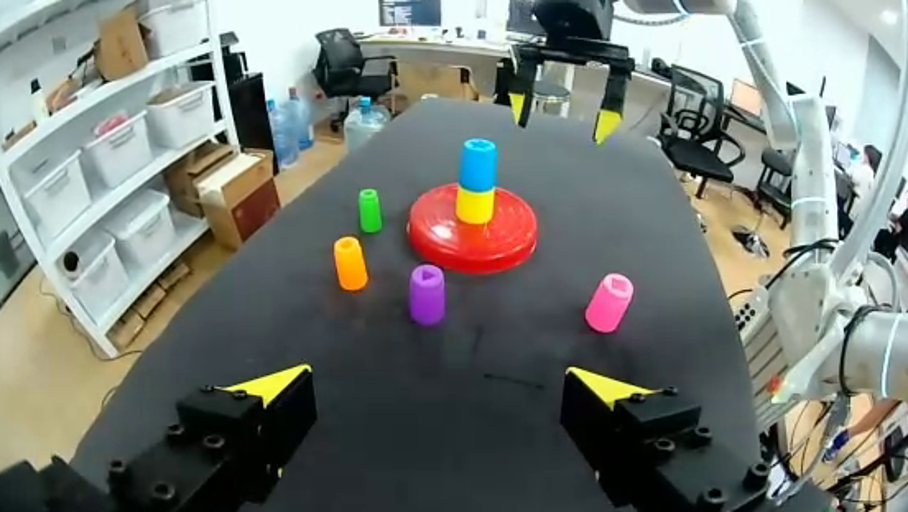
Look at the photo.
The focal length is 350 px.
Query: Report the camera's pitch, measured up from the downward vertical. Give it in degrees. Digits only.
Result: 50
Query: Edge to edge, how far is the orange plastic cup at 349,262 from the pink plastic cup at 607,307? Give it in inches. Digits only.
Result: 9.6
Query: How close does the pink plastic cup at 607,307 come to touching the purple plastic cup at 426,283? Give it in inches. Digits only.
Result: 5.9
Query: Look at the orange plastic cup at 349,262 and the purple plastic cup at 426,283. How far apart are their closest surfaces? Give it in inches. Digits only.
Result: 2.6
